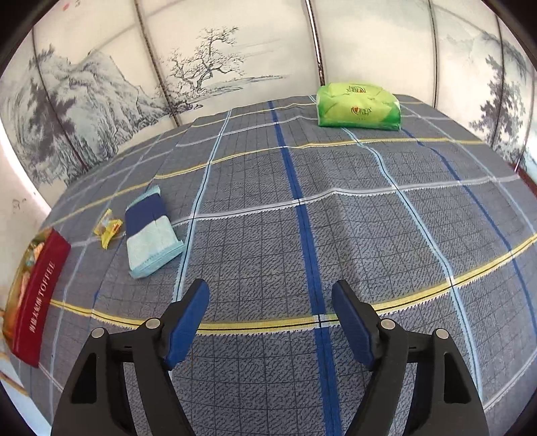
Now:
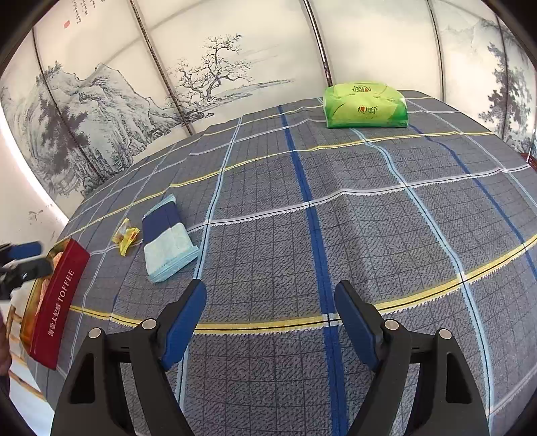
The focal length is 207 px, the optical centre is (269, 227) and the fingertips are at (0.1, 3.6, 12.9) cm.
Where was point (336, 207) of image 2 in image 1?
[327, 206]
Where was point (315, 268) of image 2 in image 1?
[305, 268]
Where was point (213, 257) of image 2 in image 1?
[199, 253]
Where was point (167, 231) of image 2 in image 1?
[151, 225]
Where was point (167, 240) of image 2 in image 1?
[151, 234]
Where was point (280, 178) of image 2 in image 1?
[269, 174]
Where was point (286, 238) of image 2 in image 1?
[275, 236]
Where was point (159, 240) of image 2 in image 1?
[143, 233]
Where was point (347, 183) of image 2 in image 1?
[339, 183]
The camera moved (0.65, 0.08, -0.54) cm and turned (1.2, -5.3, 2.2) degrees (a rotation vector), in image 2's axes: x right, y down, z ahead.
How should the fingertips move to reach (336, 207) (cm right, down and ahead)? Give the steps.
Same point in image 1: (327, 206)
Lens distortion: too large to triangulate
Depth by eye ≈ 17.8 cm
Right of the camera ≈ 6.0 cm
Down from the camera ≈ -1.8 cm
Offset = (right, down, depth) - fingertips = (6.0, -1.8, 17.8) - (0.1, 3.6, 12.9) = (5.9, -5.4, 4.9) cm
Would the fingertips close on that exact spot? no
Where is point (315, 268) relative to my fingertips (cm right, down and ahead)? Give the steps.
Same point in image 1: (305, 268)
Lens distortion: small
Without the rotation = (305, 268) rotated by (-1.2, 5.3, -2.2) degrees = (327, 272)
Parallax in x = 327 - 315 = 12 px
Pixels from centre = 327 - 269 = 58 px
Depth = (focal length · move right - pixels from centre · move ahead) / parallax = (207 · 0.65 - 58 · (-0.54)) / 12 = (134.55 - (-31.32)) / 12 = 165.87 / 12 = 13.8 cm
Right of the camera = (x - centre x) · depth / focal length = (315 - 269) · 13.8 / 207 = 3.1 cm
Down from the camera = (y - centre y) · depth / focal length = (268 - 227) · 13.8 / 207 = 2.7 cm
Offset = (right, down, depth) - fingertips = (3.1, 2.7, 13.8) - (0.1, 3.6, 12.9) = (3.0, -0.9, 0.9) cm
Would the fingertips close on that exact spot? maybe
